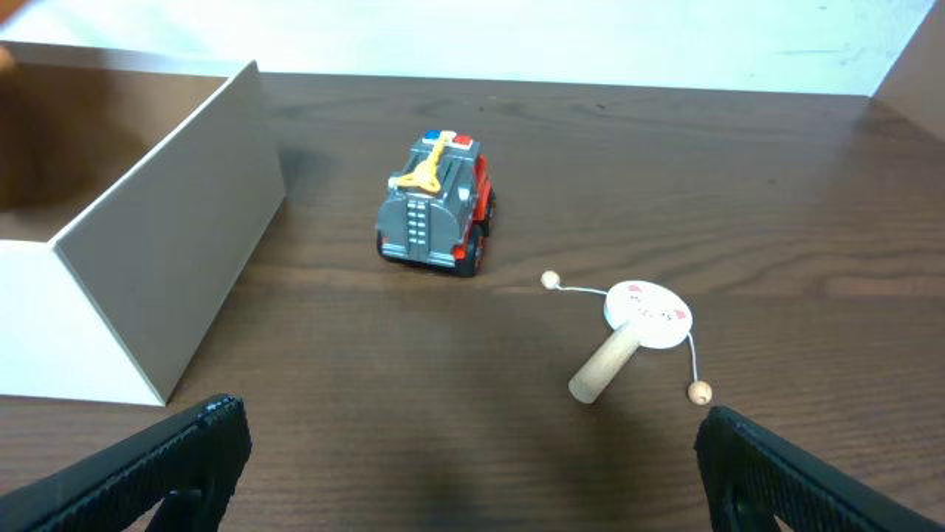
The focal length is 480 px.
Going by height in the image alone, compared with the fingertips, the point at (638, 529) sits lower.
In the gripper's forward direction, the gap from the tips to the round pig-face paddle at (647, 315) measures 6.5 inches.
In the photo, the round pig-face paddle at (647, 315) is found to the right of the gripper.
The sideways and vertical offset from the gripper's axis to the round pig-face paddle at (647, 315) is 4.0 inches to the right and 2.7 inches down.
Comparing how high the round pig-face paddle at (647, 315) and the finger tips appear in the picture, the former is higher.
